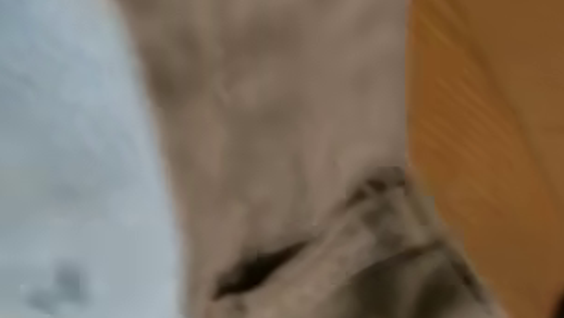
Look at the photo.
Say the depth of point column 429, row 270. Its depth is about 4.3 inches.
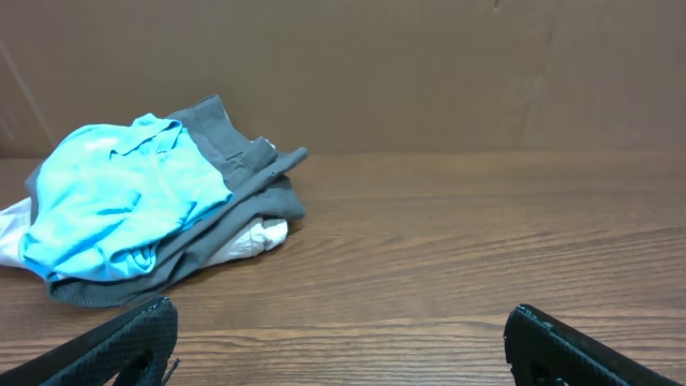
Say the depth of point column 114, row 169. Its depth is about 13.7 inches.
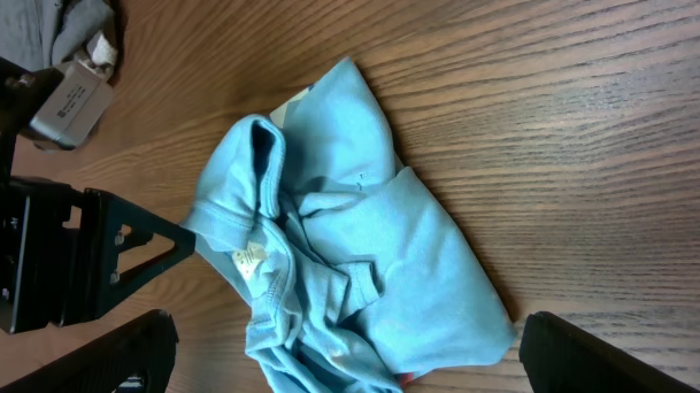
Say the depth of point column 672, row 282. Its depth is about 6.7 inches.
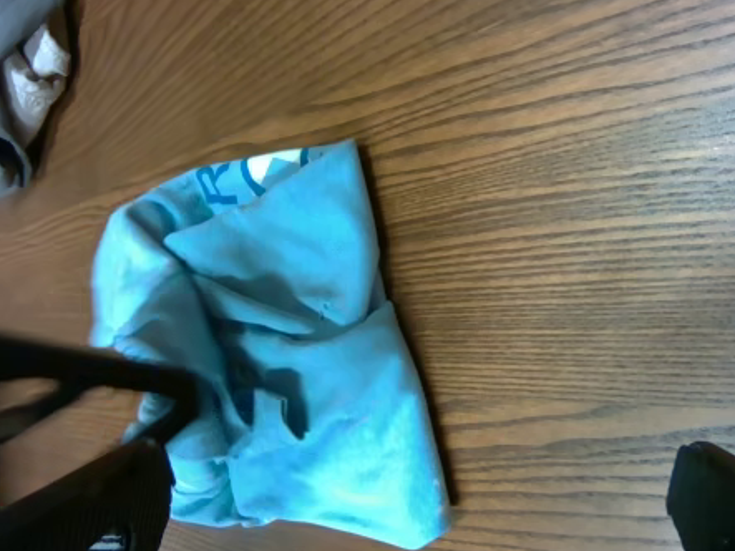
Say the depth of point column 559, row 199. Its depth is about 8.4 inches.
